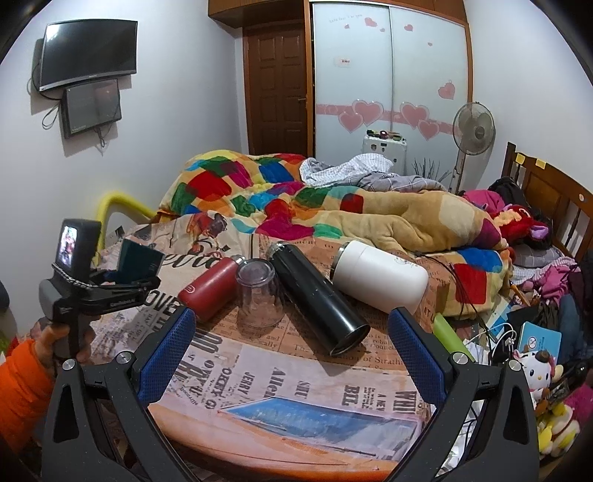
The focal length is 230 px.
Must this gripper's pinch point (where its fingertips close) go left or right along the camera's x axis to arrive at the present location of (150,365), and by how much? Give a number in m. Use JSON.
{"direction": "left", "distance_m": 0.053}

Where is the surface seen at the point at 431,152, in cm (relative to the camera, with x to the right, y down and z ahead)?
(133.0, -86.1, 170.8)

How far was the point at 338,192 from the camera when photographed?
0.807 meters

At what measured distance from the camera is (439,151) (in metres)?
1.675

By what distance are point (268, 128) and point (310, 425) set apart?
2943 mm

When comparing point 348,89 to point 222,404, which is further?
point 348,89

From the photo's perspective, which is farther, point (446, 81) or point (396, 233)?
point (446, 81)

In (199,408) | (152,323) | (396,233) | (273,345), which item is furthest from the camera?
(396,233)

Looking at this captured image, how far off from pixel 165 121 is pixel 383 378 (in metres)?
1.979

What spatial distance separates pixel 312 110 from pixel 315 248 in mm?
1765

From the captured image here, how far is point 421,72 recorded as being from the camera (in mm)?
1325

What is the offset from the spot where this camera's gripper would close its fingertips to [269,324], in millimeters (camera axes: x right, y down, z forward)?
(-30, 79, 193)

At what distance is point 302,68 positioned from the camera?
2.065m

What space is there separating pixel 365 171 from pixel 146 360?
3.176 feet

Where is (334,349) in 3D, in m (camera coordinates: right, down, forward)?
(0.053, 0.124, 0.248)

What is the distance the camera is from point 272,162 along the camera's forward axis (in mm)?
1064

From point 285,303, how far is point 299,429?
19.6 centimetres

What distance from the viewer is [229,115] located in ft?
7.685

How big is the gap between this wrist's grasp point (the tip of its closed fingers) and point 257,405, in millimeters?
188

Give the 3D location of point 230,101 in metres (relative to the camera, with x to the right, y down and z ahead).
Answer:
(-0.702, -1.713, 2.286)

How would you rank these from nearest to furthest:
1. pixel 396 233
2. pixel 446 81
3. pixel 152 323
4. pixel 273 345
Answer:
pixel 273 345 < pixel 152 323 < pixel 396 233 < pixel 446 81

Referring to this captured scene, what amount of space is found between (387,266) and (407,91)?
2.040 meters

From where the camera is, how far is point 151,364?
0.219 feet

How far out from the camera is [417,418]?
0.607ft

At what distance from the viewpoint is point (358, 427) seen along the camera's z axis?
0.193 metres

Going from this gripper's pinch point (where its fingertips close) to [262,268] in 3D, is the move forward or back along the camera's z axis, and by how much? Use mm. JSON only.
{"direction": "forward", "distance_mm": 178}

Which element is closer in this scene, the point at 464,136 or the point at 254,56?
the point at 464,136
